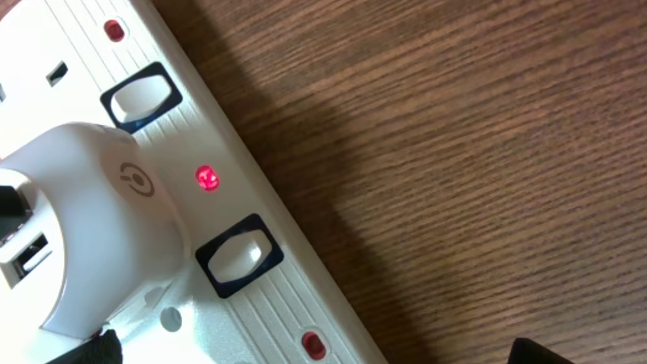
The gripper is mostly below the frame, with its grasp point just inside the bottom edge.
- Work out how the tool tip must move in its own frame to touch the red light at (207, 177). Reply in plain English.
- 3.0 centimeters to the left, 3.3 centimeters up and 3.2 centimeters forward to reach the red light at (207, 177).
